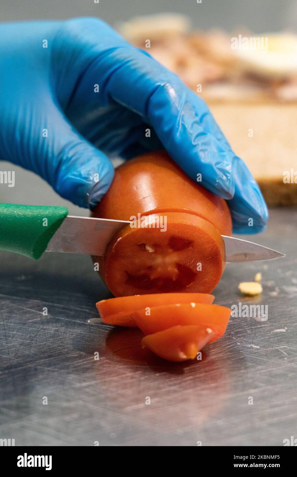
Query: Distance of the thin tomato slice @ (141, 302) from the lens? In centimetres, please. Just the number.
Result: 32.0
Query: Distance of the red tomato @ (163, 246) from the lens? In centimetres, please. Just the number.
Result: 33.2
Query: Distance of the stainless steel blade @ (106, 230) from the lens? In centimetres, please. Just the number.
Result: 34.1
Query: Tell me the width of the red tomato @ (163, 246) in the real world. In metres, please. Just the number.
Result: 0.064
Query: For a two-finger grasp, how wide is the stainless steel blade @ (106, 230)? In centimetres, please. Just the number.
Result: 2.0
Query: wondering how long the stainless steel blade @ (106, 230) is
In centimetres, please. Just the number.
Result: 11.1
